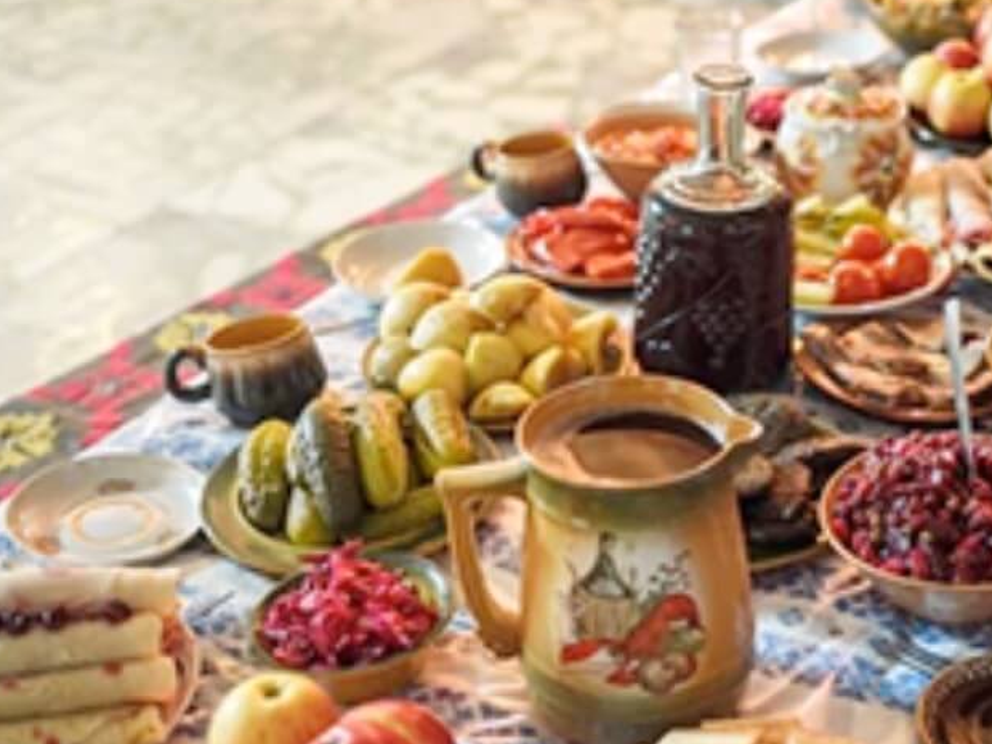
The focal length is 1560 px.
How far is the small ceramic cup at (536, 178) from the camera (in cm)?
173.2
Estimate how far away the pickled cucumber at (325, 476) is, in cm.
118.8
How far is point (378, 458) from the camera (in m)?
1.202
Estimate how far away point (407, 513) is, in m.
1.204
